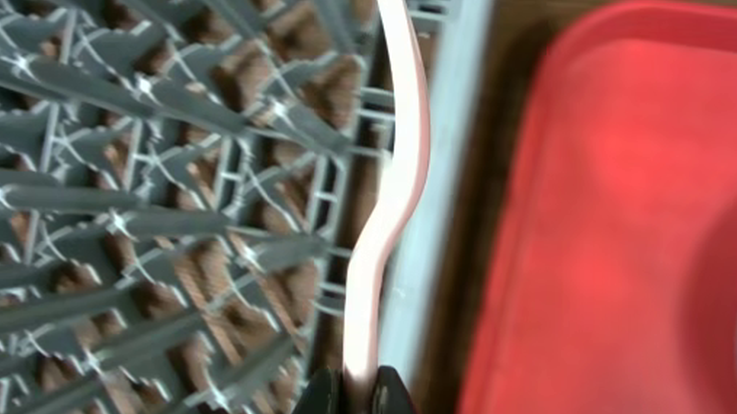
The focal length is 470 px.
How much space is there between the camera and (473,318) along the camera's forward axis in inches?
9.54

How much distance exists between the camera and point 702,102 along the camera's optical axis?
22.9 centimetres

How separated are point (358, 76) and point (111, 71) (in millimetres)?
134

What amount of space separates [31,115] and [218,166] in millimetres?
111

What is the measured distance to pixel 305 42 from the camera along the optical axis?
0.819 ft

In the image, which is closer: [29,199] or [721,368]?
[29,199]

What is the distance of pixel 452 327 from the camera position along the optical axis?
0.243 metres

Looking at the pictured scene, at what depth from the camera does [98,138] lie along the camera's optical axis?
0.843 ft

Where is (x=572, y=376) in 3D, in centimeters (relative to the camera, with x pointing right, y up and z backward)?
(10.2, -8.5, -23.4)

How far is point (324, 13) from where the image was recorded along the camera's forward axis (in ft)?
0.652

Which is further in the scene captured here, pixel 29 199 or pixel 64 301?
pixel 64 301

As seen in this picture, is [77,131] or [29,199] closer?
[29,199]

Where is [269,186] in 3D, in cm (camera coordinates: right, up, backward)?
(-5.0, 1.0, -23.8)

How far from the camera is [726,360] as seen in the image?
8.87 inches

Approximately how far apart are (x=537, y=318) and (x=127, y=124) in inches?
9.47

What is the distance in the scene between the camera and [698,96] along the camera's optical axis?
0.230 m

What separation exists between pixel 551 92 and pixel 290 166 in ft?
0.444
